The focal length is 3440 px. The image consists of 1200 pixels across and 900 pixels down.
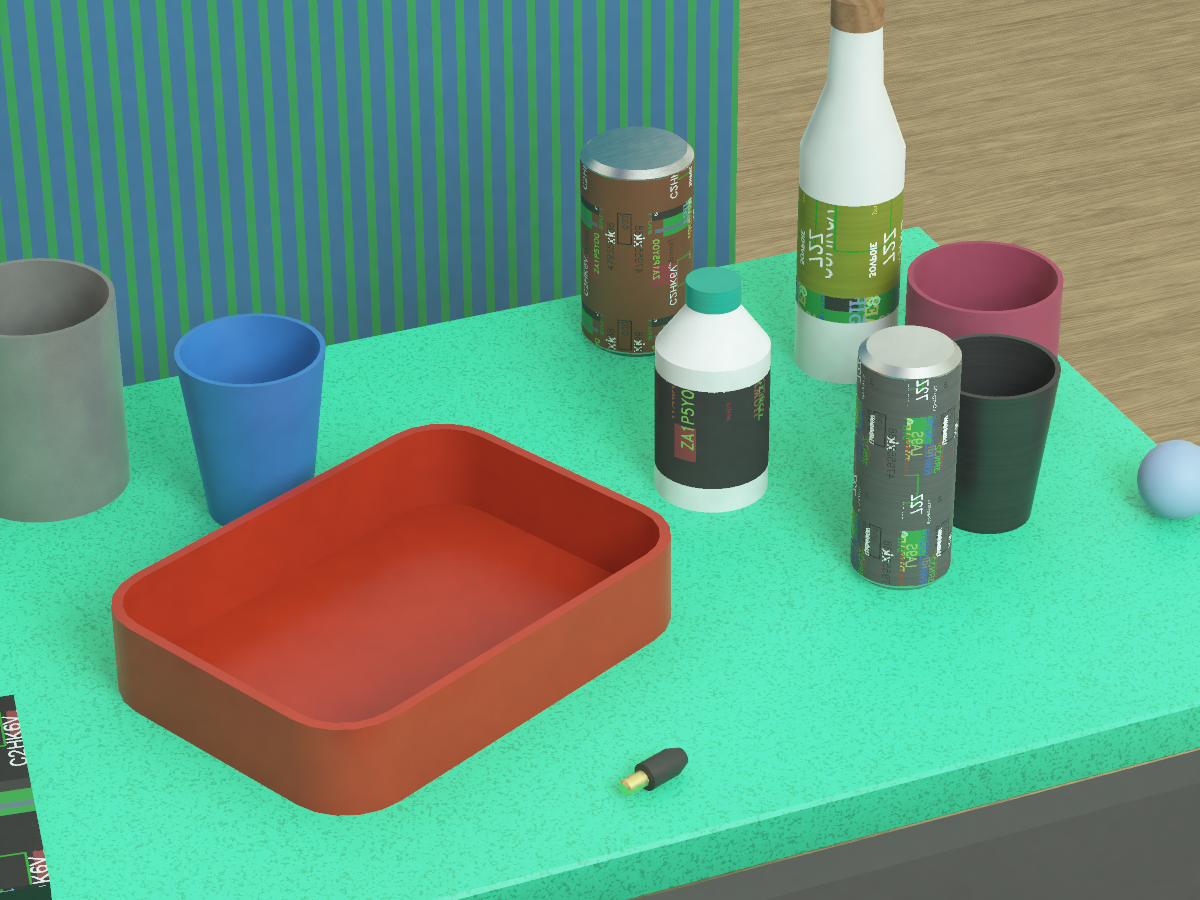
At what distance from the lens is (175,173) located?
7.479 ft

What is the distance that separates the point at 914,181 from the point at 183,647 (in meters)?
2.132

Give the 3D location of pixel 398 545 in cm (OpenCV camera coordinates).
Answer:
(-10.8, 5.1, 184.0)

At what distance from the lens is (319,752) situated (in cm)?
162.2

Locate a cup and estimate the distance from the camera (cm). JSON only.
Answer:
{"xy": [252, 407], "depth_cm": 180.5}

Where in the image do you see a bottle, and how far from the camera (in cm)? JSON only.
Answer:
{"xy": [712, 399], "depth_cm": 183.6}

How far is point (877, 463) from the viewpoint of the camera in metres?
1.767

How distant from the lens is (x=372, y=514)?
184.8 centimetres

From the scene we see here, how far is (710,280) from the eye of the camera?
1834mm

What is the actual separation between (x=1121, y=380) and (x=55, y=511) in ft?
5.688

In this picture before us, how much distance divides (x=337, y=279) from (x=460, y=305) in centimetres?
9.8

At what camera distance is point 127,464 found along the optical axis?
1898mm

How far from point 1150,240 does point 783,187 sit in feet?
1.330

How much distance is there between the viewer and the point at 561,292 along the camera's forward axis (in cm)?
244.5

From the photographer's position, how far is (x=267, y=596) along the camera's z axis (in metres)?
1.798

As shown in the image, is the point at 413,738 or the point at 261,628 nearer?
the point at 413,738

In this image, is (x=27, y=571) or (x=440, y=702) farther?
(x=27, y=571)

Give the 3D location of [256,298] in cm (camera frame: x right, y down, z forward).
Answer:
(-23.5, -10.4, 235.0)

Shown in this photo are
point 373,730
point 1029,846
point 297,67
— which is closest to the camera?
point 1029,846
